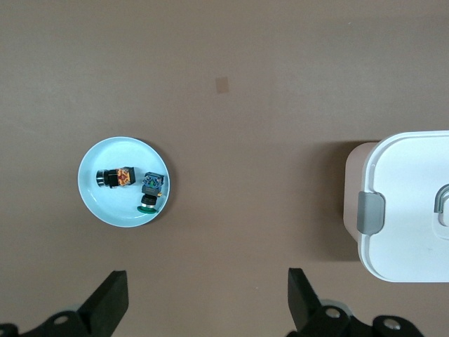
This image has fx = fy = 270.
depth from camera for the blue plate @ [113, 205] around 22.4 in
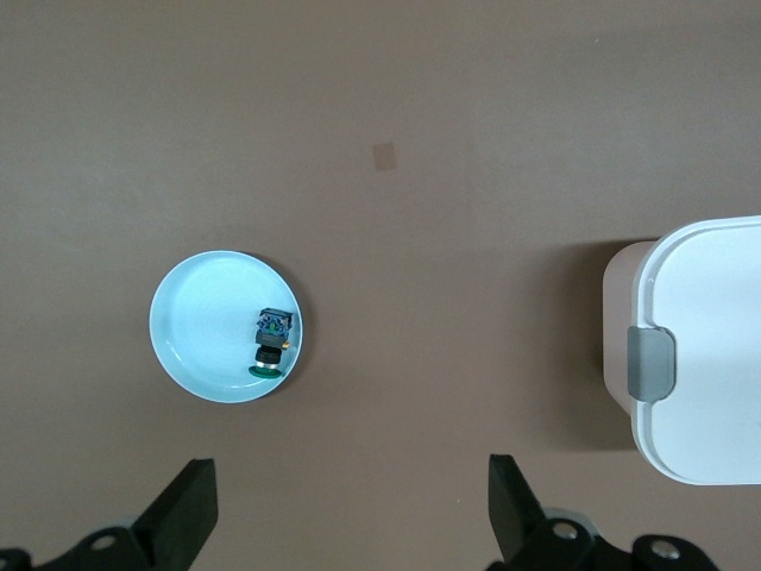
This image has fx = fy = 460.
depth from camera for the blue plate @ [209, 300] around 22.1 in
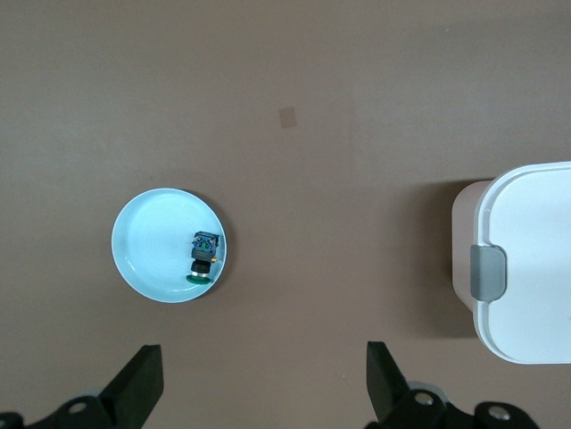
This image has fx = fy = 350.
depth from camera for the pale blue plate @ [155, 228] around 22.1 in
